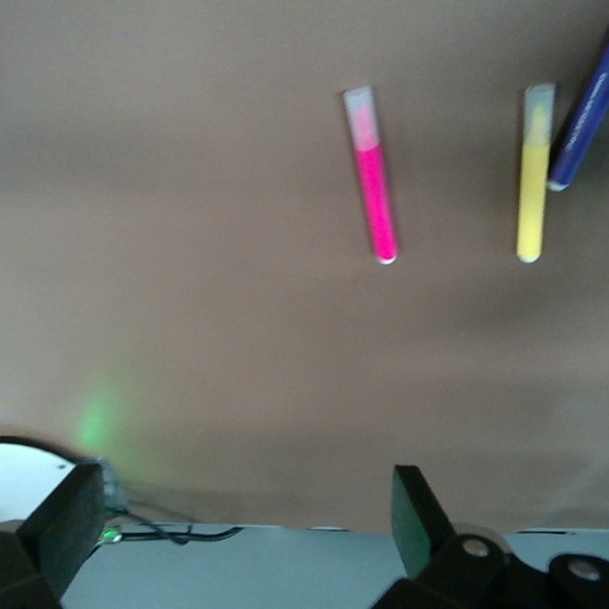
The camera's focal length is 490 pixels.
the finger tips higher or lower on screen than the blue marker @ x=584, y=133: lower
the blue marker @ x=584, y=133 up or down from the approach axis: up
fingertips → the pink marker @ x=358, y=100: 0.23 m
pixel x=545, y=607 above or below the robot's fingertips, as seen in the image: below
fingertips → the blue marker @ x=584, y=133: 0.29 m
